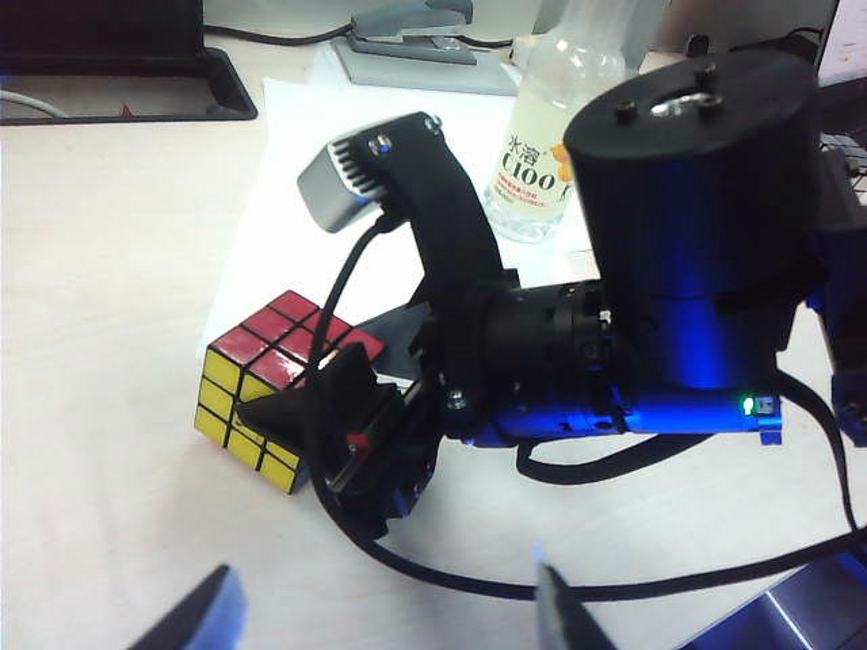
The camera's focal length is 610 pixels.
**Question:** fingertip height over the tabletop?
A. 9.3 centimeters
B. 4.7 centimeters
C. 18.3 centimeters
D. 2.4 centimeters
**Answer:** C

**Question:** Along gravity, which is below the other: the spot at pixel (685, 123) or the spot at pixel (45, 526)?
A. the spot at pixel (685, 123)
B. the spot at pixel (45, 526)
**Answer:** B

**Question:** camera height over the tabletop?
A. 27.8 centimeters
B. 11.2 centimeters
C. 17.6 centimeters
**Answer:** A

